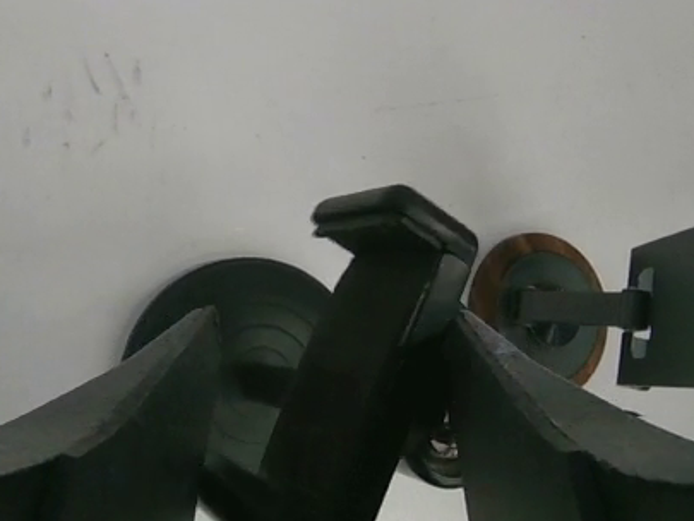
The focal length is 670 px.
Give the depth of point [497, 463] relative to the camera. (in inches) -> Maybe 4.0 inches.
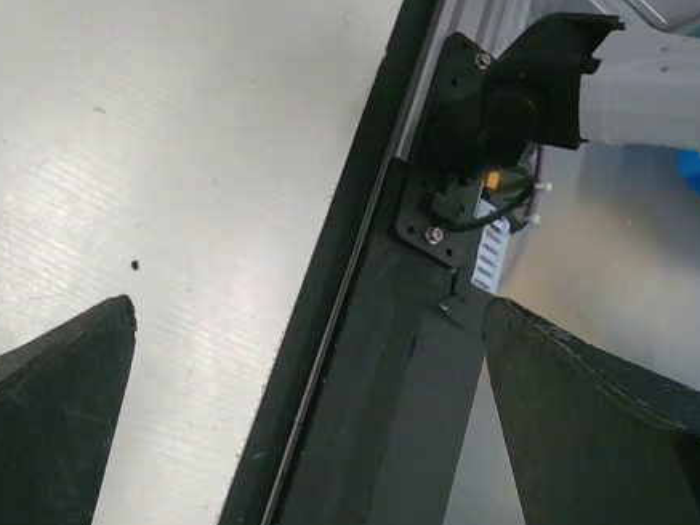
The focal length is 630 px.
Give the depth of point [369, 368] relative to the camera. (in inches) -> Maybe 17.6 inches.
